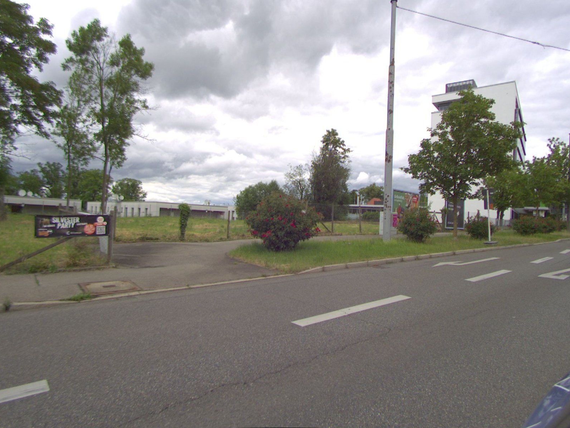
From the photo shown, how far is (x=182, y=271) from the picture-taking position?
875cm

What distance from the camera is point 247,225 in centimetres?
1204

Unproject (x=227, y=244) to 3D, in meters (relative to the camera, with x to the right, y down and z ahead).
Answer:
(-2.42, 1.24, 14.83)

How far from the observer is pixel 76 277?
7.38m

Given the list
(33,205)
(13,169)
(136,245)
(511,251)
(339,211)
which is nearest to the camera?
(136,245)

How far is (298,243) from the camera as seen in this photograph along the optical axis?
12.7 metres

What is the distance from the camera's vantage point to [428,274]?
9.49 m

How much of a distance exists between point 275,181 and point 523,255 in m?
38.4

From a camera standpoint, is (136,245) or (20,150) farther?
(20,150)

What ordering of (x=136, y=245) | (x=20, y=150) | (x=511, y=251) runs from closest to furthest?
1. (x=136, y=245)
2. (x=511, y=251)
3. (x=20, y=150)

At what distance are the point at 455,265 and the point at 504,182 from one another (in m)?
40.3

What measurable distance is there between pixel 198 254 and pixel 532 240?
76.7 ft

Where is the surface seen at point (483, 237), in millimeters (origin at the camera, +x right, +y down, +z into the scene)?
(12397, 1368, 22193)

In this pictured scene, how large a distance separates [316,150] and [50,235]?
49.1 m

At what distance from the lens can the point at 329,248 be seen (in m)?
12.0

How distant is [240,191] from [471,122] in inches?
1373

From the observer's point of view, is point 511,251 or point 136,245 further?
point 511,251

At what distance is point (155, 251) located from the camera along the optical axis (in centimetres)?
1153

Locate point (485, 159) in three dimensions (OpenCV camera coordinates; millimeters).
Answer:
(10867, -2822, 19280)

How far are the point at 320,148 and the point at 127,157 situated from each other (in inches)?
1202

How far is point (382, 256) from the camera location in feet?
39.0

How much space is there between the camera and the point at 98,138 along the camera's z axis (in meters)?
25.7

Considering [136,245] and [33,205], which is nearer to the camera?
[136,245]
